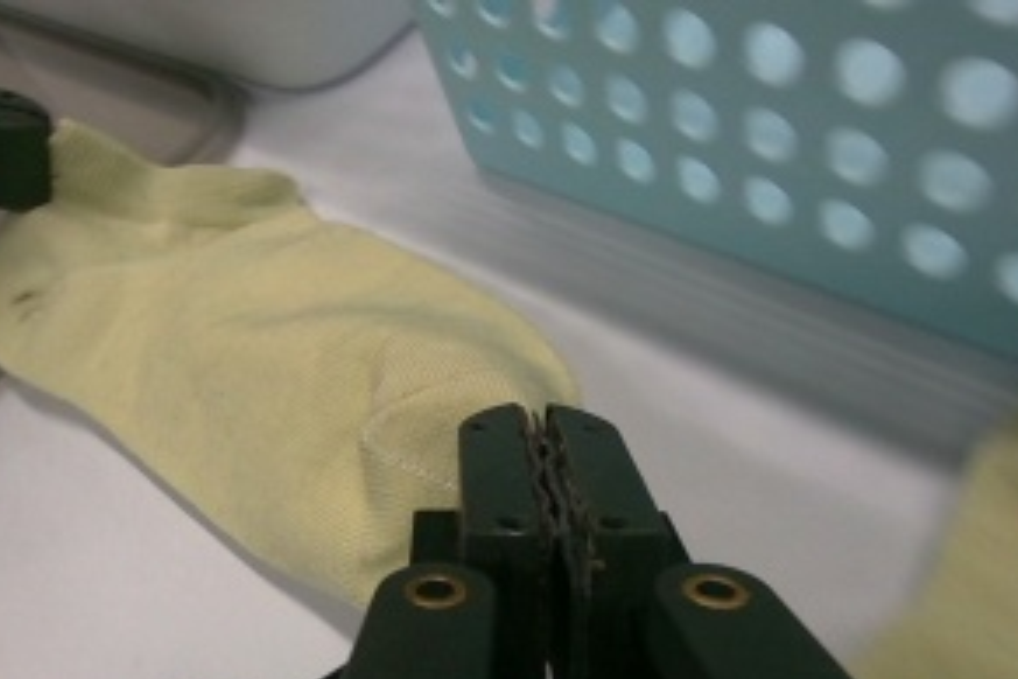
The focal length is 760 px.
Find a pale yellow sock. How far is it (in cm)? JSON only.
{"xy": [274, 351], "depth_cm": 15.8}
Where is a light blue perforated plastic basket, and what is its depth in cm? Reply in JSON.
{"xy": [939, 155], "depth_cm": 11.3}
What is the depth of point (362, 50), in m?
0.245
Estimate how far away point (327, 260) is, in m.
0.177
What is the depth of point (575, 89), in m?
0.155
